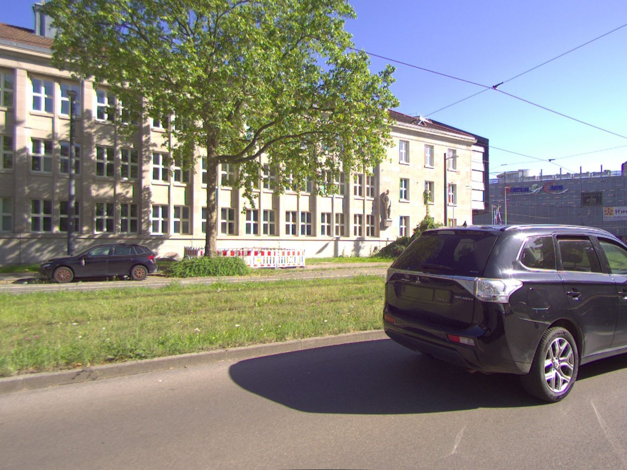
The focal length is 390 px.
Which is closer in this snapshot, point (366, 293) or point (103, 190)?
point (366, 293)

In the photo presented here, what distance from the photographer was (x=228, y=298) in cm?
856

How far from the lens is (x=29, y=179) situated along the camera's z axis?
23.6m

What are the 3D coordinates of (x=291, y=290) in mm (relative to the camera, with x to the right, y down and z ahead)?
(-521, 1320, 9491)

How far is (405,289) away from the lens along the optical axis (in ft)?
11.4

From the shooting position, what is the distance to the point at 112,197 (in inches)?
1010

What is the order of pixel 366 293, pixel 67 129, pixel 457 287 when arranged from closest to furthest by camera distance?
pixel 457 287 < pixel 366 293 < pixel 67 129

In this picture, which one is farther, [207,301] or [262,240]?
[262,240]

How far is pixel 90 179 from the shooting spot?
2507 cm

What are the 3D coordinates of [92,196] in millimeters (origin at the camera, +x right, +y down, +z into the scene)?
(-13963, -2354, 25059)

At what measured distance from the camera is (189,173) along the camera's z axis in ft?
91.5

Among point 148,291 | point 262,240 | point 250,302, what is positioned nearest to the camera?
point 250,302

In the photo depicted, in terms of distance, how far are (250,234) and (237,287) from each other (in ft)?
62.7

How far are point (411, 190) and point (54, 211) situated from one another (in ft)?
94.2

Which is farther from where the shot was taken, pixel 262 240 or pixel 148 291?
pixel 262 240

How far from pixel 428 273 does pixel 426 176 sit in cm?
3706

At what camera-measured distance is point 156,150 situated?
27.0 meters

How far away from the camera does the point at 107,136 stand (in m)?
25.6

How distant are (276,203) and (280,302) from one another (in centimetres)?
2350

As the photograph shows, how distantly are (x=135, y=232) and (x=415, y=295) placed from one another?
2583cm

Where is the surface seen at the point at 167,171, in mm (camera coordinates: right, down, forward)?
(-10128, -4220, 27255)

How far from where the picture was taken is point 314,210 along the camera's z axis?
106 feet

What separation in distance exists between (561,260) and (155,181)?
2677 centimetres
